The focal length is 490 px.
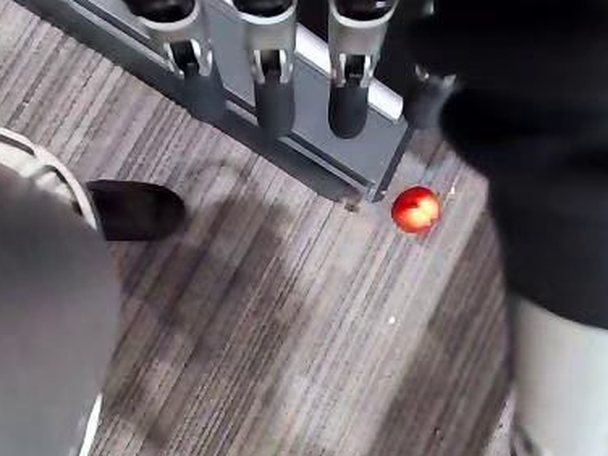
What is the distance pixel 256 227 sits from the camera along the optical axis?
0.588 meters

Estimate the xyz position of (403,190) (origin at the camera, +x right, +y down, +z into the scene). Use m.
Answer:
(0.132, -0.050, 0.642)

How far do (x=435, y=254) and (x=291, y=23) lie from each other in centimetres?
54.7

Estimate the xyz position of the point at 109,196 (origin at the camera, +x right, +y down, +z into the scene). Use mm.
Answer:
(-204, -33, 528)

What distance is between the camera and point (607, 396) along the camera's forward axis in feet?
0.264

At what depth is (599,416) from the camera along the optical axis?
0.085 metres

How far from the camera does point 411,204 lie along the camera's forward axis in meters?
0.583

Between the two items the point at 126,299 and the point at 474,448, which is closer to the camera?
the point at 126,299

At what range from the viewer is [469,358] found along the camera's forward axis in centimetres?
67.3

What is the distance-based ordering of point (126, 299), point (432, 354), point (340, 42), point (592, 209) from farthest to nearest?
point (432, 354) → point (126, 299) → point (340, 42) → point (592, 209)

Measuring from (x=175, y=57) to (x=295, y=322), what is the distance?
1.587ft

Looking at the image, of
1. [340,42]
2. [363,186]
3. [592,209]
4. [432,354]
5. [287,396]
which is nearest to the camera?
[592,209]

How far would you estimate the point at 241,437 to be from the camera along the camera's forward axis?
1.906 feet

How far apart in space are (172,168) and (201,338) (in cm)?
19.7

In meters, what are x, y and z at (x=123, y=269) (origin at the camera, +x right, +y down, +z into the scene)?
(-0.196, 0.045, 0.545)

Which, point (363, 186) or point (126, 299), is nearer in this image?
point (363, 186)

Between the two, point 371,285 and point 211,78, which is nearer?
point 211,78

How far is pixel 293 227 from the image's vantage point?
600 mm

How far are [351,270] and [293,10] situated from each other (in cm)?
49.9

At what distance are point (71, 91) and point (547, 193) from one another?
0.561m

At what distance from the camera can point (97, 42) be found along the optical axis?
1.612 ft

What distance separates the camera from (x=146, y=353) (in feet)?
1.811

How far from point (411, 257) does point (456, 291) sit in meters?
0.086
